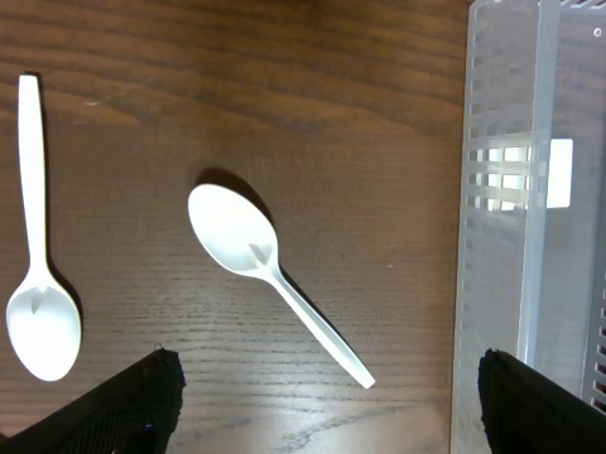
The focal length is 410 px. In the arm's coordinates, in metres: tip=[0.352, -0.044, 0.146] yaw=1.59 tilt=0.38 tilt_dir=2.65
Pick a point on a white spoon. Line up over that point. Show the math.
White spoon: at (235, 231)
Spot straight below the gripper: (275, 254)
Error right in the image ≈ -0.023 m
Error up in the image ≈ 0.014 m
Image right, in the arm's axes = (cos(yaw), sin(yaw)) = (cos(1.59), sin(1.59)) = (-0.019, 1.000)
Image up, in the arm's axes = (-sin(yaw), cos(yaw)) = (-1.000, -0.019)
Move = error right * image right + error up * image up = -0.023 * (-0.019, 1.000) + 0.014 * (-1.000, -0.019) = (-0.014, -0.023) m
Target = tip + move = (0.352, -0.044) + (-0.014, -0.023) = (0.338, -0.067) m
Length of the move = sqrt((-0.014)^2 + (-0.023)^2) = 0.027 m
Lined up to begin with (within 0.02 m)? 0.027 >= 0.02, so no
